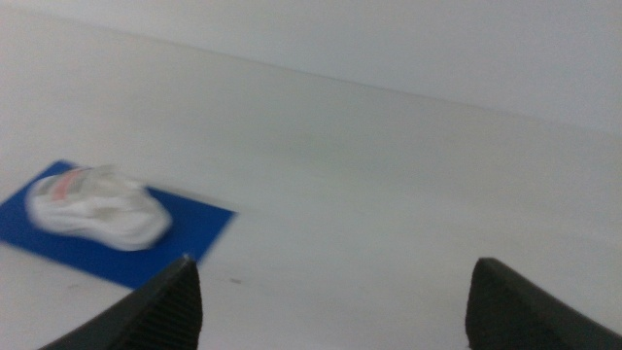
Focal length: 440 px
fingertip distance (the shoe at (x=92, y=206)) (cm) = 28.4
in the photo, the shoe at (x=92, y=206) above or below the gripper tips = above
